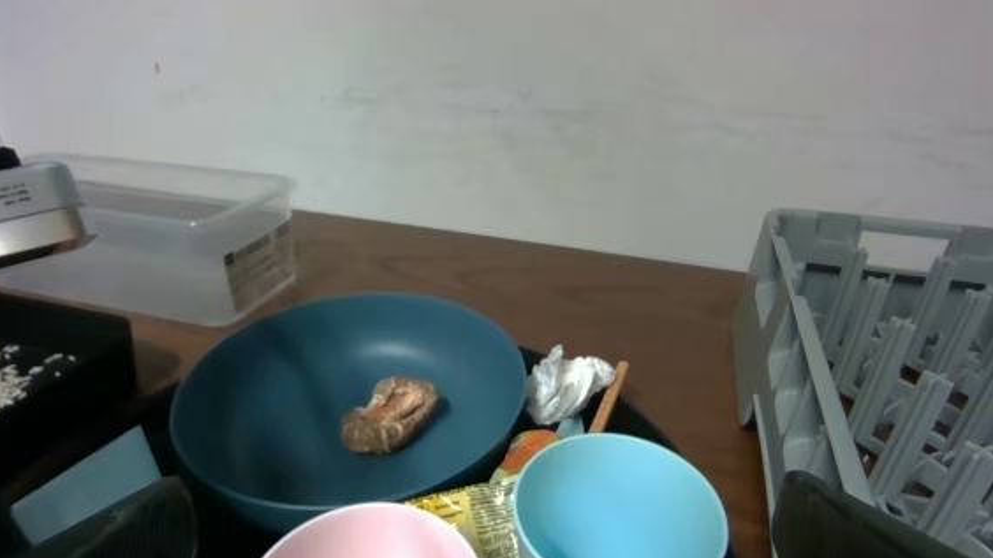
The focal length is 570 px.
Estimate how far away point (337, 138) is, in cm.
67.5
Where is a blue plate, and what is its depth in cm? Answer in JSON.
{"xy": [275, 384], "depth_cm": 38.4}
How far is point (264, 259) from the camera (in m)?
0.500
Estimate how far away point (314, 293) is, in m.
0.539
